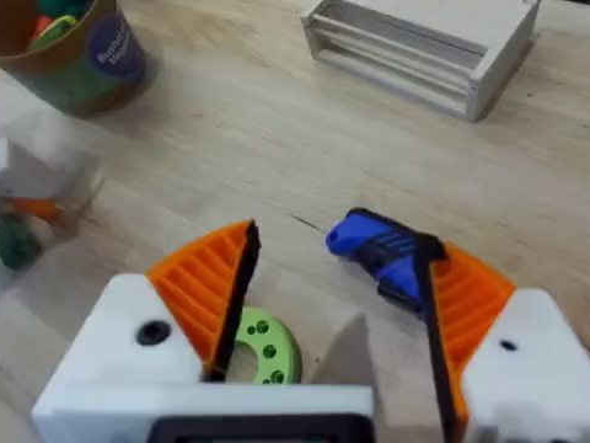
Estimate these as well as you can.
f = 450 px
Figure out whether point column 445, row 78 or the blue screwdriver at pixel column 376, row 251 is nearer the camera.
The blue screwdriver at pixel column 376, row 251.
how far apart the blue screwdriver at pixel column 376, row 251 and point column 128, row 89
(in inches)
Around 14.2in.
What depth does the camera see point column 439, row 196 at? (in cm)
Around 36.5cm.
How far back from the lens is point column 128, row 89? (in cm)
Around 50.2cm.
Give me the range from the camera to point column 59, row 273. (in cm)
Around 42.9cm.
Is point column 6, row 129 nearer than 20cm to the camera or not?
No.
